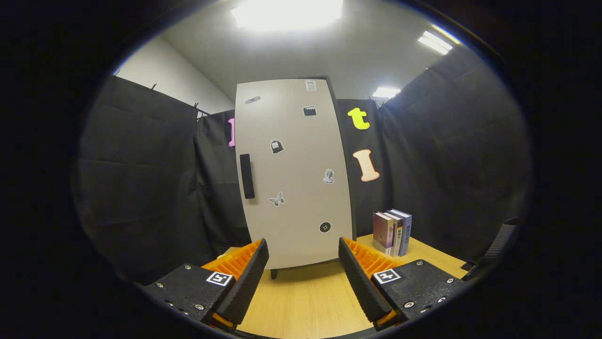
Query: Is the cabinet at x=291, y=174 nearer the camera than point x=369, y=182 is? Reply YES or NO.
Result: YES
Query: Work out which of point x=350, y=287 and point x=399, y=173 is closer to the camera.
Result: point x=350, y=287
Query: Depth estimate for point x=410, y=204, please.
Result: 98.5 cm
